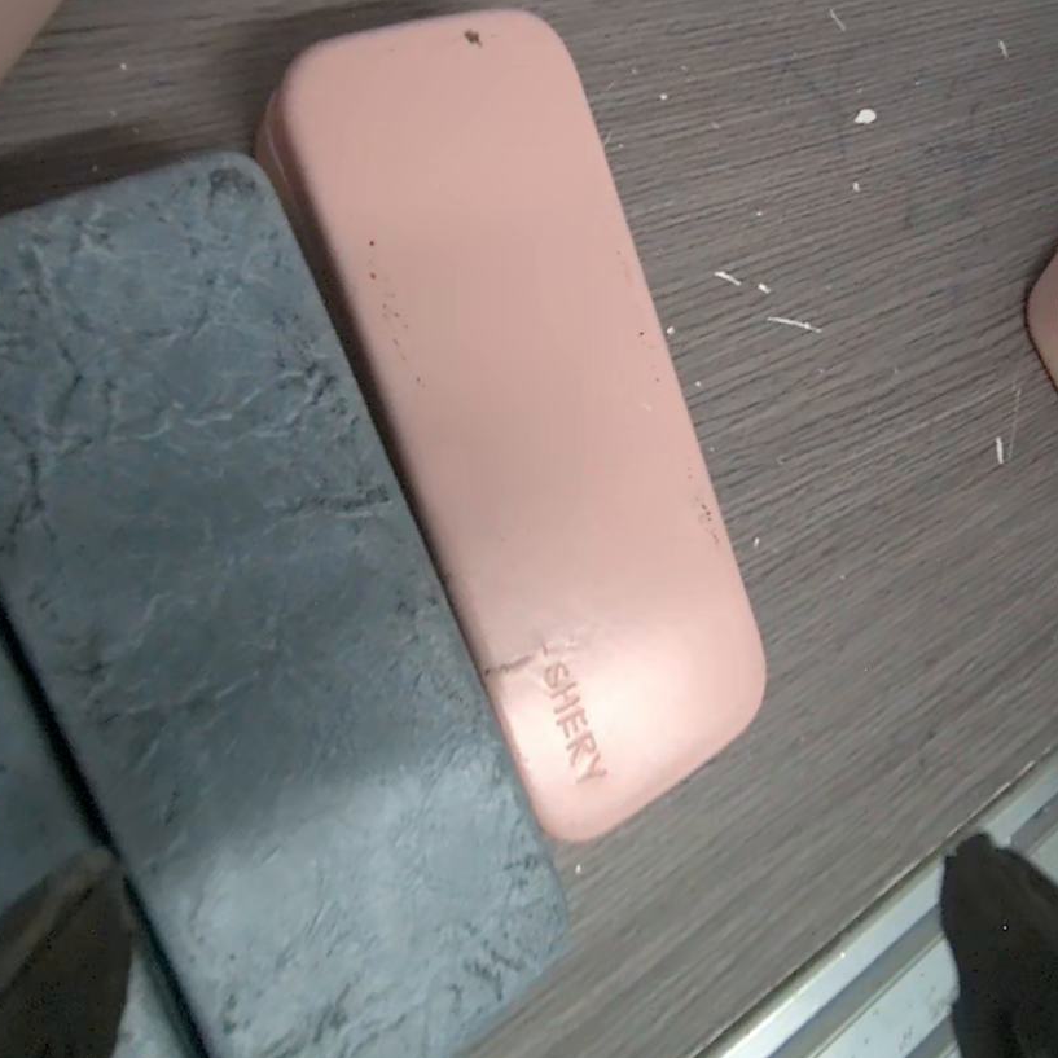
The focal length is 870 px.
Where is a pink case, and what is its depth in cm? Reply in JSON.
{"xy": [427, 148], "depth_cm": 17.4}
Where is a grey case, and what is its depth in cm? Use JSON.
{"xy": [134, 396], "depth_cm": 14.3}
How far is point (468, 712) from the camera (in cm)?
16.3
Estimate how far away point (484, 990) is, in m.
0.161
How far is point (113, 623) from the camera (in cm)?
13.8
